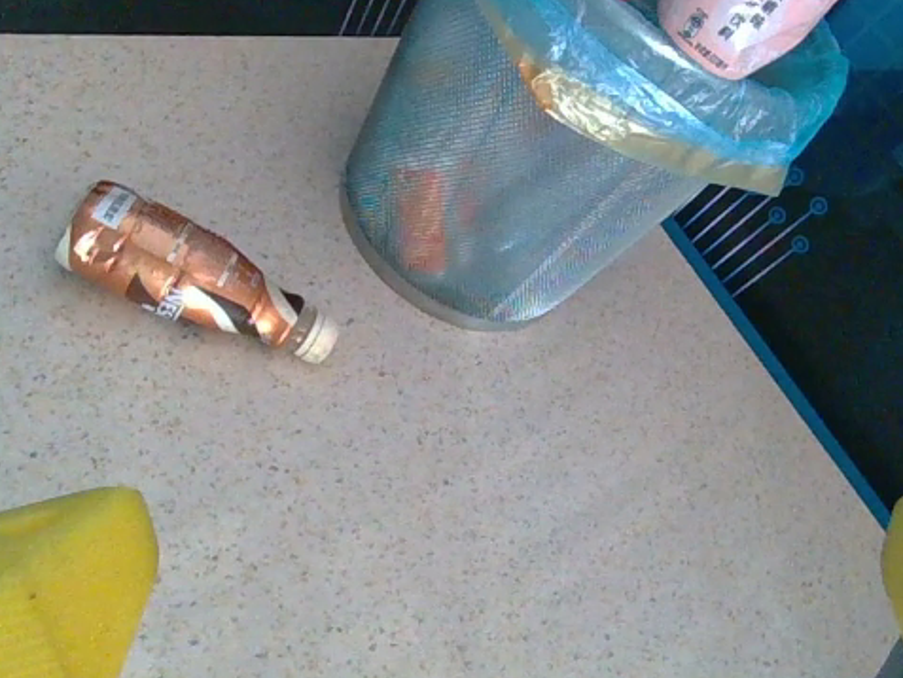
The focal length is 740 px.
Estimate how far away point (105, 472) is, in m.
0.383
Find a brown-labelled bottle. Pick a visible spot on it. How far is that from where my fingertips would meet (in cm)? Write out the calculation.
Where the fingertips would meet: at (515, 533), depth: about 9.3 cm
Brown-labelled bottle: at (133, 245), depth: about 40.6 cm
Ahead = object depth - fingertip depth = 40.6 - 9.3 = 31.3 cm
Right of the fingertips: about -20.8 cm
Down from the fingertips: about -4.4 cm
Straight-line distance = sqrt(ahead^2 + right^2 + down^2) = sqrt(31.3^2 + (-20.8)^2 + (-4.4)^2) = 37.8 cm
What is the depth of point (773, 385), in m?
0.722
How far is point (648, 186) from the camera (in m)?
0.424
